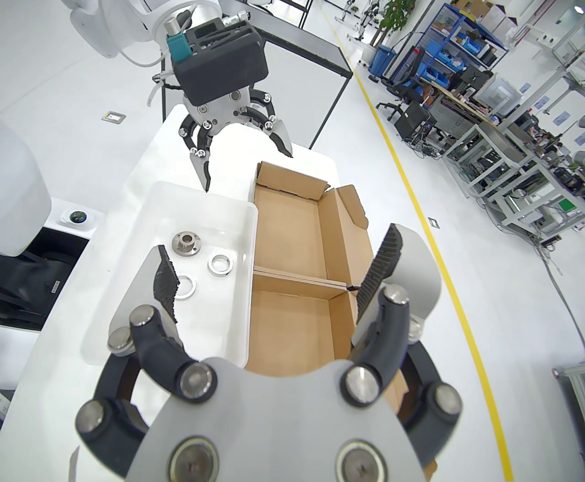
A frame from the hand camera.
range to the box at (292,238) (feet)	2
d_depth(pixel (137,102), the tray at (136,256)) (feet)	4
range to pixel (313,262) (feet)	2
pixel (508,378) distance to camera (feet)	5
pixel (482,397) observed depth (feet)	4
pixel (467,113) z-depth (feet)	11
